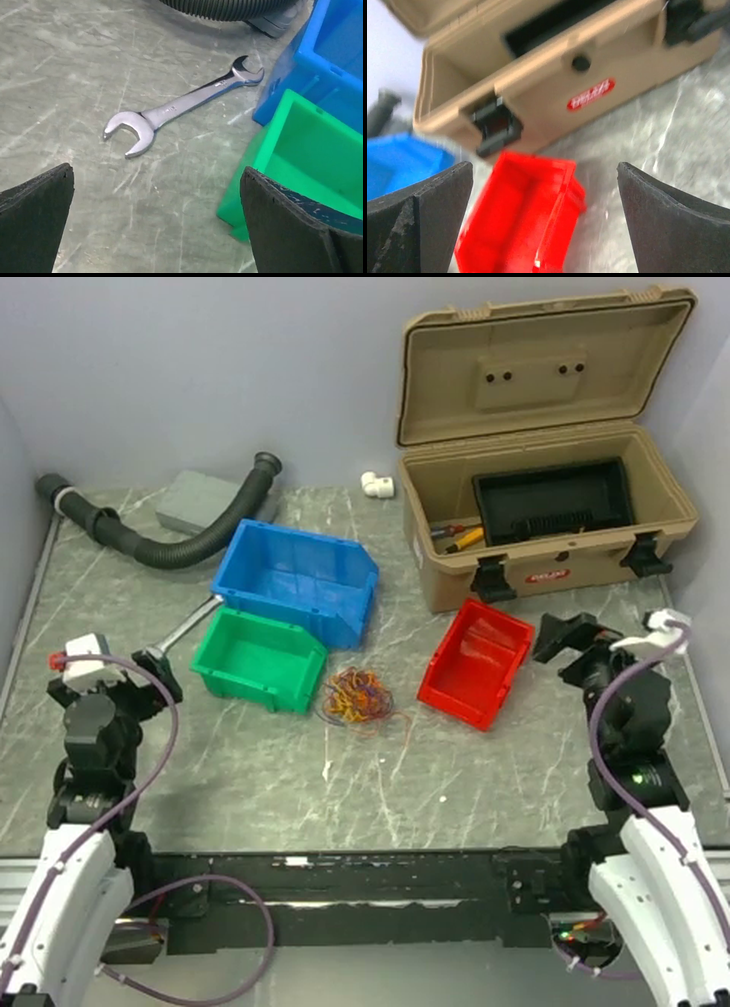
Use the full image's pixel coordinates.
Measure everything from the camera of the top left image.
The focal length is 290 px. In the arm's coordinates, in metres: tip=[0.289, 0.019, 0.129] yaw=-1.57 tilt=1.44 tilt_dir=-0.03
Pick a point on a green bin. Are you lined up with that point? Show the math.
Green bin: at (337, 161)
Spot straight below the gripper: (127, 224)
Gap right in the image: about 0.205 m
Gap up in the image: about 0.068 m
Image right, in the arm's axes = (cos(yaw), sin(yaw)) = (cos(-1.57), sin(-1.57)) = (0.001, -1.000)
Image up, in the arm's axes = (-sin(yaw), cos(yaw)) = (1.000, 0.001)
Move = gap right * image right + gap up * image up = 0.205 * (0.001, -1.000) + 0.068 * (1.000, 0.001) = (0.068, -0.205) m
New position = tip + move = (0.289, 0.019) + (0.068, -0.205) = (0.357, -0.186) m
Distance to move = sqrt(0.068^2 + (-0.205)^2) = 0.216 m
Lined up (within 0.02 m)? 0.216 >= 0.02, so no
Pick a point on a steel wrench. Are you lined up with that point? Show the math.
Steel wrench: at (180, 105)
Spot straight below the gripper: (127, 224)
Gap right in the image: about 0.045 m
Gap up in the image: about 0.128 m
Image right, in the arm's axes = (cos(yaw), sin(yaw)) = (cos(-1.57), sin(-1.57)) = (0.001, -1.000)
Image up, in the arm's axes = (-sin(yaw), cos(yaw)) = (1.000, 0.001)
Move = gap right * image right + gap up * image up = 0.045 * (0.001, -1.000) + 0.128 * (1.000, 0.001) = (0.128, -0.045) m
New position = tip + move = (0.289, 0.019) + (0.128, -0.045) = (0.417, -0.026) m
Distance to move = sqrt(0.128^2 + (-0.045)^2) = 0.136 m
Lined up (within 0.02 m)? 0.136 >= 0.02, so no
